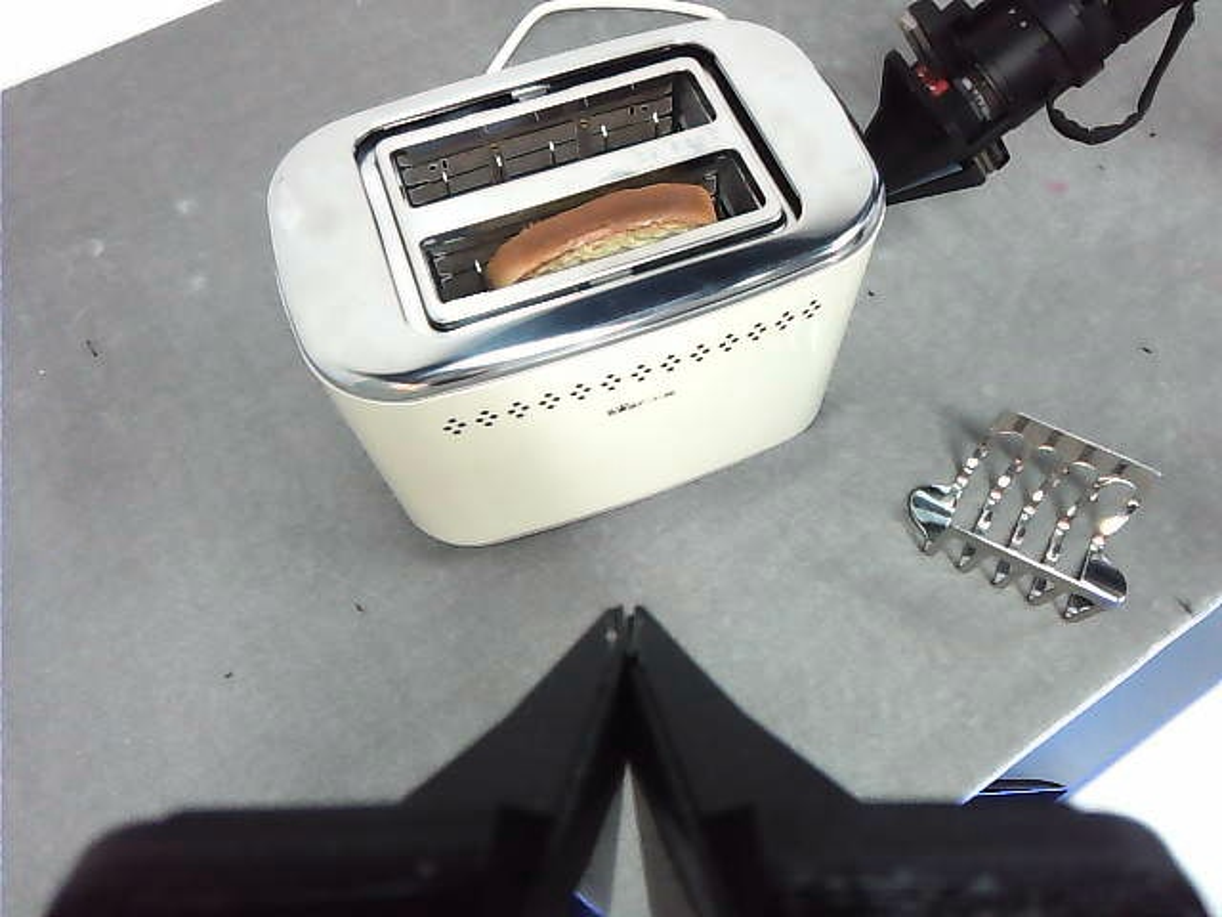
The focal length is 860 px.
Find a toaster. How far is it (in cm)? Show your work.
Position in the image: (541, 402)
Edge pixels: (310, 364), (880, 189)
Span in pixels = √((880 - 310)² + (364 - 189)²) = 596 px
True span ≈ 22.9 cm
Distance from the camera = focal length × true span / span in pixels = 860 × 22.9 / 596 = 33.0 cm
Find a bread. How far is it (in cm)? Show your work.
Position in the image: (631, 218)
Edge pixels: (489, 262), (707, 193)
Span in pixels = √((707 - 489)² + (262 - 193)²) = 229 px
True span ≈ 9.4 cm
Distance from the camera = focal length × true span / span in pixels = 860 × 9.4 / 229 = 35.3 cm
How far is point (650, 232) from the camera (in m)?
0.34
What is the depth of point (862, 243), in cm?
34.3
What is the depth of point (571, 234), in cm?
34.5
